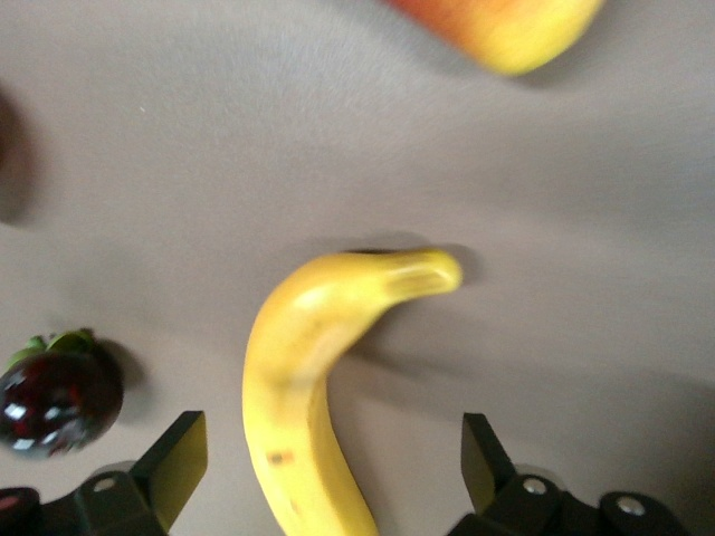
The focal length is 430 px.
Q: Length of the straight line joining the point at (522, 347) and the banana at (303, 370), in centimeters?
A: 8.9cm
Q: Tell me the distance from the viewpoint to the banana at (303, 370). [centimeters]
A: 17.0cm
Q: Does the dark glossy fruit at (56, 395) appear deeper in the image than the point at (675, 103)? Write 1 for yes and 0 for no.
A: 1
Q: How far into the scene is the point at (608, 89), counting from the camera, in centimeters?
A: 13.7cm
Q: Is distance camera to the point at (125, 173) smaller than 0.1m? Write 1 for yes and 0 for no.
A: 0
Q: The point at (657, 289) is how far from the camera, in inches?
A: 6.0in
